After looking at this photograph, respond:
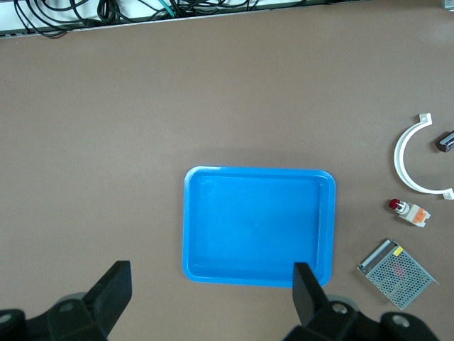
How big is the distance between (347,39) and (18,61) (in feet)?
2.537

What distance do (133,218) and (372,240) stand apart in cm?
56.2

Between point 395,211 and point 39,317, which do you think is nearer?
point 39,317

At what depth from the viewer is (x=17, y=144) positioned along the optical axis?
66.1 cm

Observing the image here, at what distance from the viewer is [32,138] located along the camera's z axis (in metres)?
0.658

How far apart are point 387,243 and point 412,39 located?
18.11 inches

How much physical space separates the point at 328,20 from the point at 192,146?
42.2cm

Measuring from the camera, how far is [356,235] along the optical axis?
63.0 cm

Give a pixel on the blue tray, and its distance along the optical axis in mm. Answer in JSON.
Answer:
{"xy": [259, 224], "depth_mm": 638}

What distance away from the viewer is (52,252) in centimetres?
66.5

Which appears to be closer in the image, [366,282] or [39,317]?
[39,317]

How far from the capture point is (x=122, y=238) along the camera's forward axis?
656 millimetres

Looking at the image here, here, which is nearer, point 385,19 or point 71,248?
point 385,19

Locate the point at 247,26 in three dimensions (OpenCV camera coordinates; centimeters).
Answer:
(4.1, -33.6, 62.7)

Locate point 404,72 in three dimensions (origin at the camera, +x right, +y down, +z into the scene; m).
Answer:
(0.395, -0.228, 0.613)

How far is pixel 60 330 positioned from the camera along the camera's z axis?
90mm

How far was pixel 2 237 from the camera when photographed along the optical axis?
2.196 ft

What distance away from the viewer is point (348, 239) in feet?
2.070
